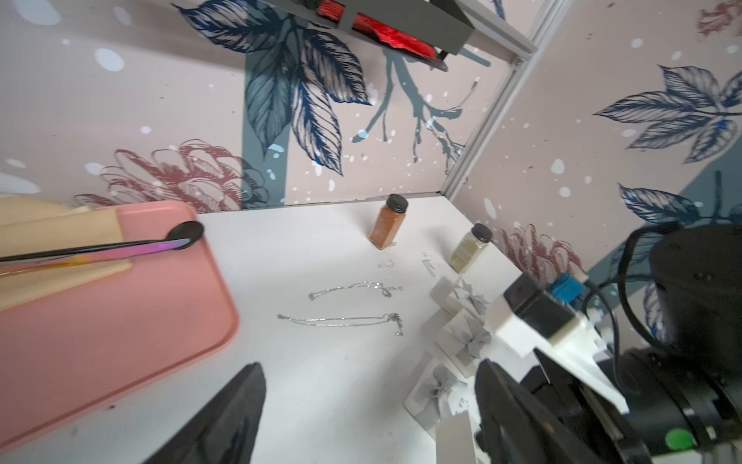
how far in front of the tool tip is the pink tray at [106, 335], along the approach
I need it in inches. 5.5 inches
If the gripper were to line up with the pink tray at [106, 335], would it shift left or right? left
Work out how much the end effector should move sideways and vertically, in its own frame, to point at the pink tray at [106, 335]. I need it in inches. left by 11.2 inches; down by 5.4 inches
